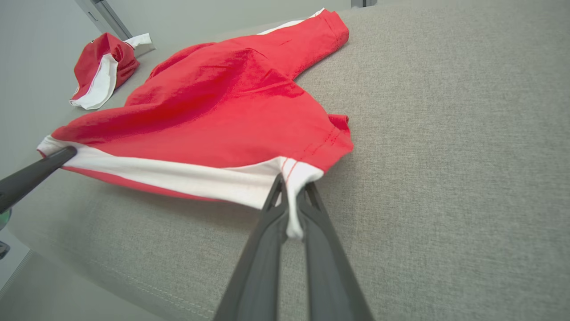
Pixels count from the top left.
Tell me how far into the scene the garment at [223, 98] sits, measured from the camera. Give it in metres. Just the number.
0.246

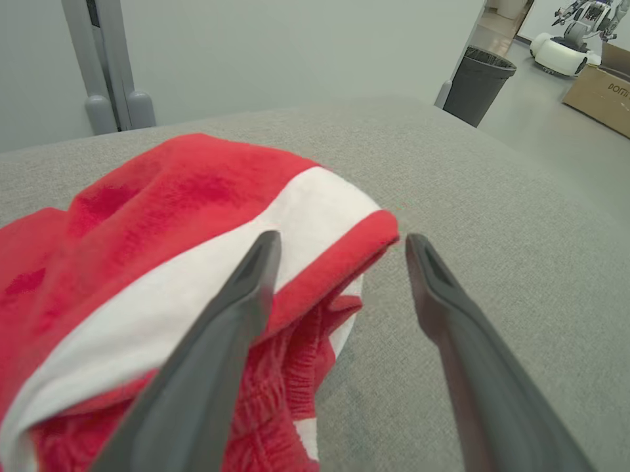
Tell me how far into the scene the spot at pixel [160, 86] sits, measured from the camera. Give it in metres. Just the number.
0.622

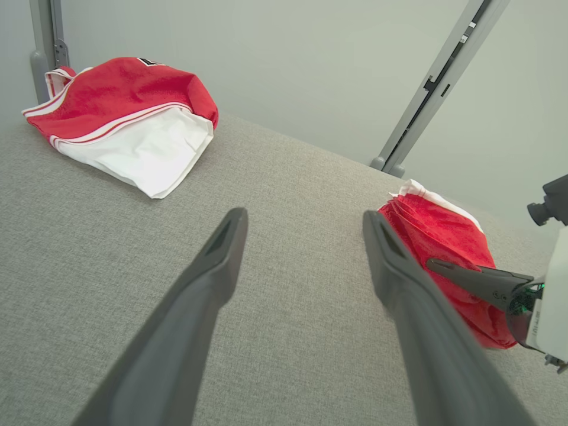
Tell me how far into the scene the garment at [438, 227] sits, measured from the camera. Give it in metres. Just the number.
0.298

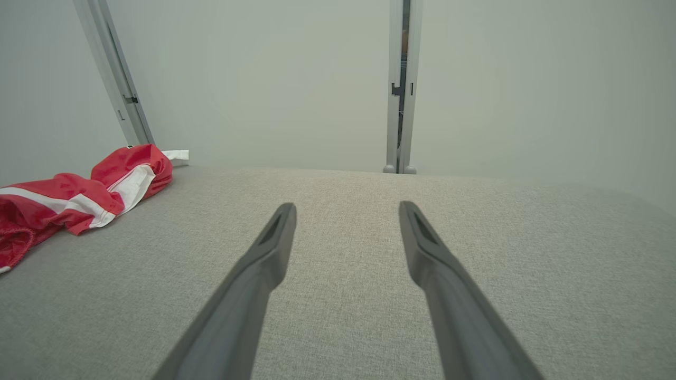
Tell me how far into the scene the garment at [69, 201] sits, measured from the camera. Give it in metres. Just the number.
0.385

